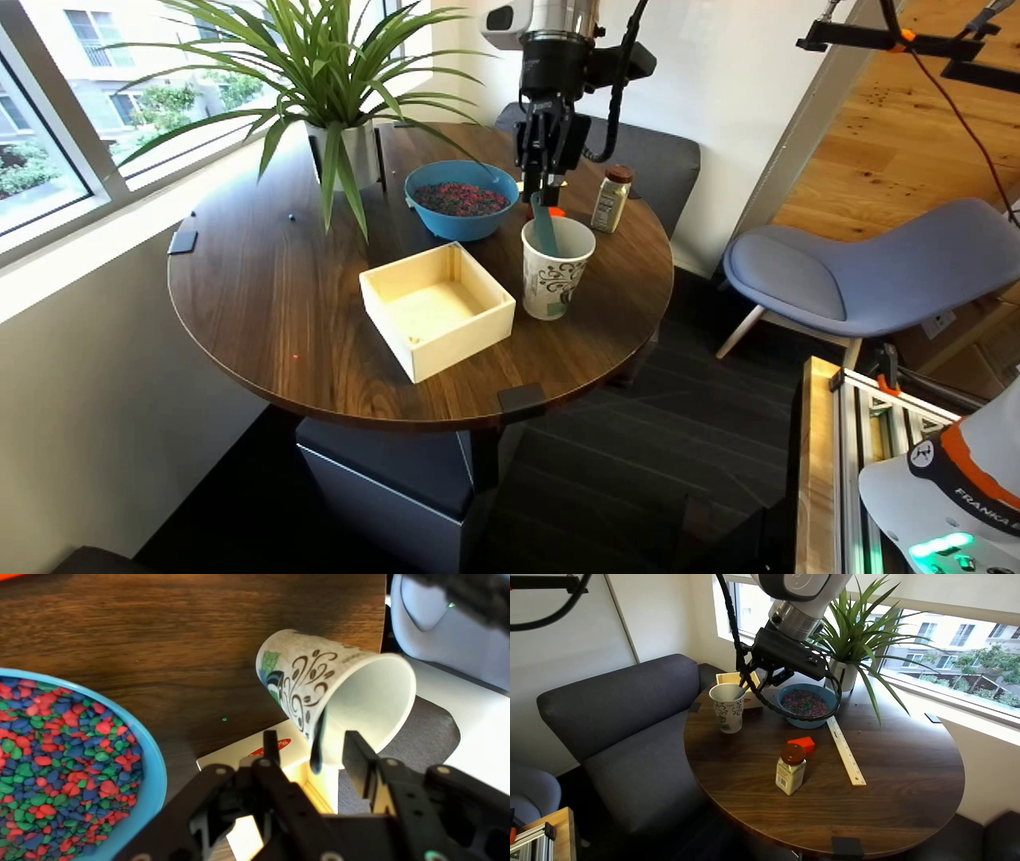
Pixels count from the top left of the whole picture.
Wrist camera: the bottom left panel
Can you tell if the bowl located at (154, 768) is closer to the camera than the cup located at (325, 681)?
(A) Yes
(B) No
B
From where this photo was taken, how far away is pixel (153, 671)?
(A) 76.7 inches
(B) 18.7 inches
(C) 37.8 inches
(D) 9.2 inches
D
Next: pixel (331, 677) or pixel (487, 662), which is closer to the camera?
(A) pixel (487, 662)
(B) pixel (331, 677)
B
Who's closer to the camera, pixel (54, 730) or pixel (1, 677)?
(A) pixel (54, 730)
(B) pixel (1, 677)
B
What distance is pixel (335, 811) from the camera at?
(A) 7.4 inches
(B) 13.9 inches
B
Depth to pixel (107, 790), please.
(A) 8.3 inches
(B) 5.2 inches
A
